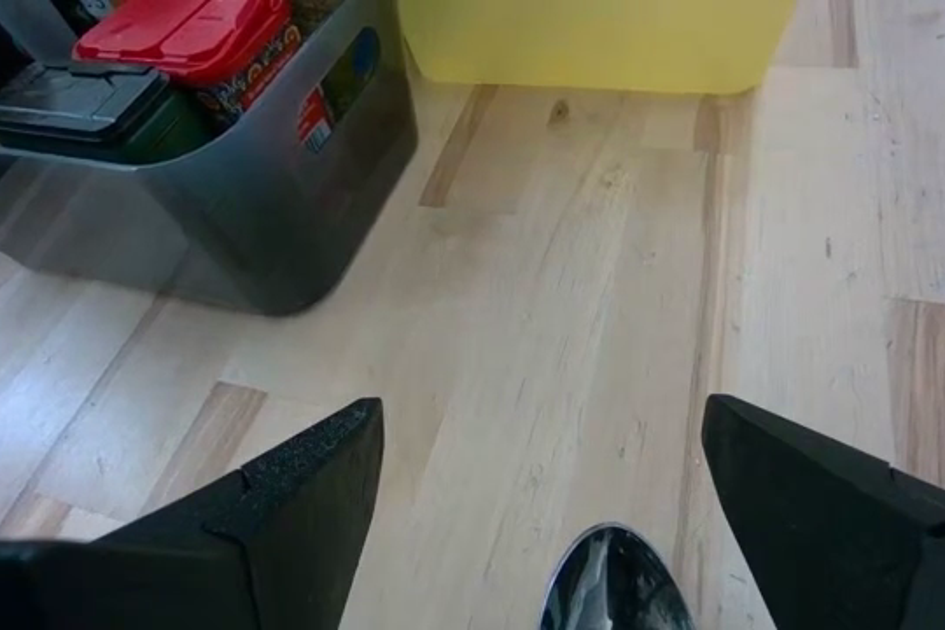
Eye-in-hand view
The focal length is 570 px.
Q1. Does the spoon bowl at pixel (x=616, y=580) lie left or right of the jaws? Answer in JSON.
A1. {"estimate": "right"}

